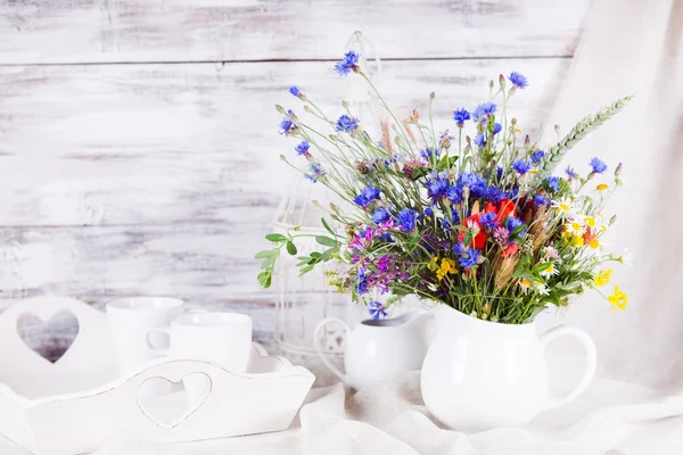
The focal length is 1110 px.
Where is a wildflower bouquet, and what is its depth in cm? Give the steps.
Location: (454, 208)
Opposite edges: (284, 160), (622, 256)
Apparent size = √((622 − 284)² + (256 − 160)²) = 351 px
True size ≈ 35.2 cm
Depth = focal length × true size / apparent size = 1110 × 35.2 / 351 = 111.3 cm
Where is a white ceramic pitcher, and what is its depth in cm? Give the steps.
Location: (492, 371)
Opposite edges: (421, 373), (594, 369)
Apparent size = √((594 − 421)² + (373 − 369)²) = 173 px
True size ≈ 17.5 cm
Depth = focal length × true size / apparent size = 1110 × 17.5 / 173 = 112.3 cm
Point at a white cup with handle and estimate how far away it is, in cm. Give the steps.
Location: (210, 345)
Opposite edges: (158, 354), (251, 334)
Apparent size = √((251 − 158)² + (354 − 334)²) = 95 px
True size ≈ 10.2 cm
Depth = focal length × true size / apparent size = 1110 × 10.2 / 95 = 119.2 cm
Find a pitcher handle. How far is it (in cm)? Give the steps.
Location: (589, 362)
Opposite edges: (570, 400), (574, 328)
Apparent size = √((574 − 570)² + (400 − 328)²) = 72 px
True size ≈ 7.6 cm
Depth = focal length × true size / apparent size = 1110 × 7.6 / 72 = 117.2 cm
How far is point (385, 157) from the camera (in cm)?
115.5
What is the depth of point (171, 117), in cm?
150.1
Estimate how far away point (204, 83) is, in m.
1.500
